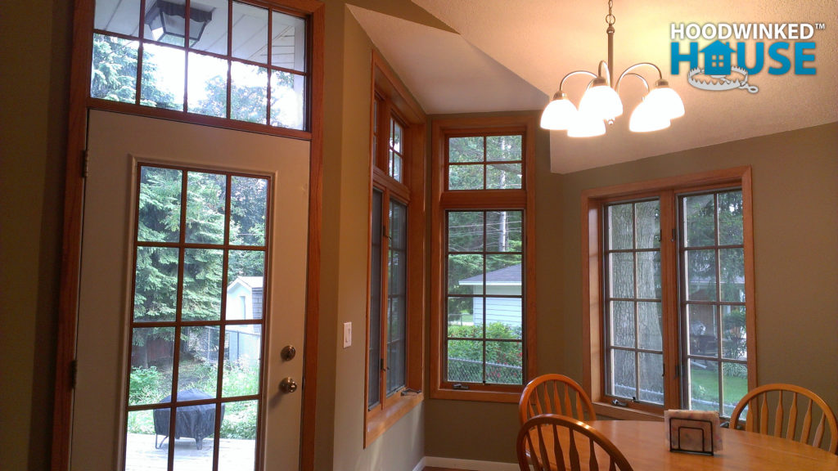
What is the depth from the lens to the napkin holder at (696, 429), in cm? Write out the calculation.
Edge pixels: (666, 431), (720, 431)
Real size parallel to the image plane ≈ 20.7 cm
Size in the image = 720 - 666 = 54 px
Focal length ≈ 570 px
Depth = focal length · real size / size in the image = 570 · 20.7 / 54 = 218.5 cm
